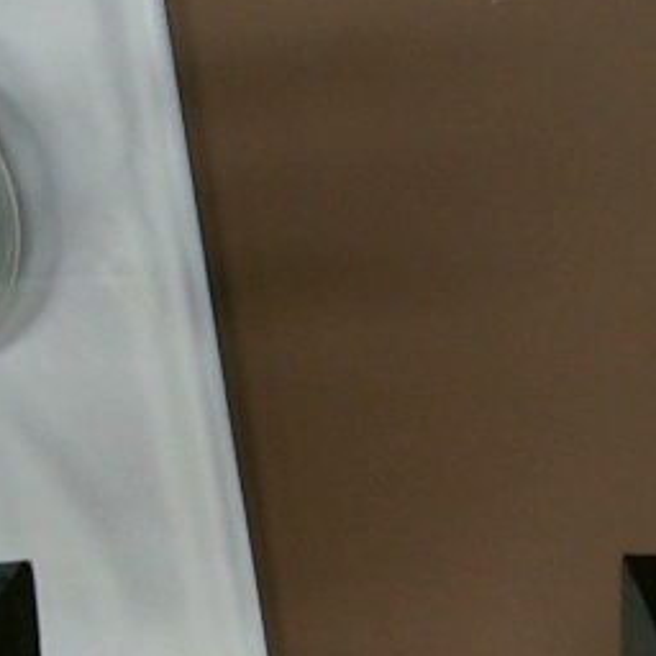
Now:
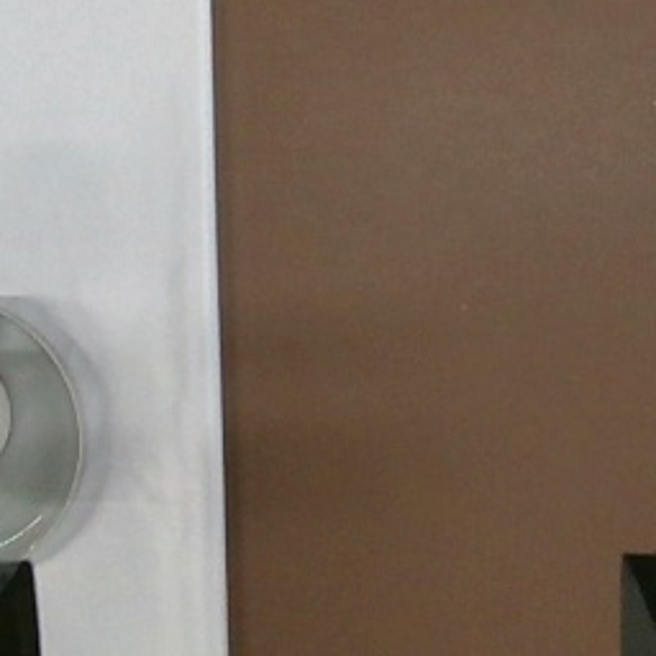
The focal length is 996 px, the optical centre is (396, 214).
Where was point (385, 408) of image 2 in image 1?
[399, 146]
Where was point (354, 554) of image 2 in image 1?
[372, 326]
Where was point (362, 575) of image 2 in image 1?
[384, 350]
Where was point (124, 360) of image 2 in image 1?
[57, 103]
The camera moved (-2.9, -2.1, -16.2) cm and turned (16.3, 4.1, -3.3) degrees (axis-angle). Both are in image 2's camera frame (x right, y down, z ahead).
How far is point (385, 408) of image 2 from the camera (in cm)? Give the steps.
Match in image 1: (399, 146)
Lens distortion: small
Without the rotation = (399, 146) rotated by (-16.3, -4.1, 3.3) degrees = (322, 431)
Parallax in x = 322 - 385 = -63 px
Pixels from centre = 322 - 396 = -74 px
Depth = (focal length * move right - pixels from centre * move ahead) / parallax = (996 * (-2.9) - (-74) * (-16.2)) / (-63) = (-2888.4 - 1198.8) / (-63) = -4087.2 / (-63) = 64.9 cm
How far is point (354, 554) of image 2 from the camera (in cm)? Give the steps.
Match in image 1: (372, 326)
Lens distortion: small
Without the rotation = (372, 326) rotated by (-16.3, -4.1, 3.3) degrees = (280, 628)
Parallax in x = 280 - 354 = -74 px
Pixels from centre = 280 - 396 = -116 px
Depth = (focal length * move right - pixels from centre * move ahead) / parallax = (996 * (-2.9) - (-116) * (-16.2)) / (-74) = (-2888.4 - 1879.2) / (-74) = -4767.6 / (-74) = 64.4 cm
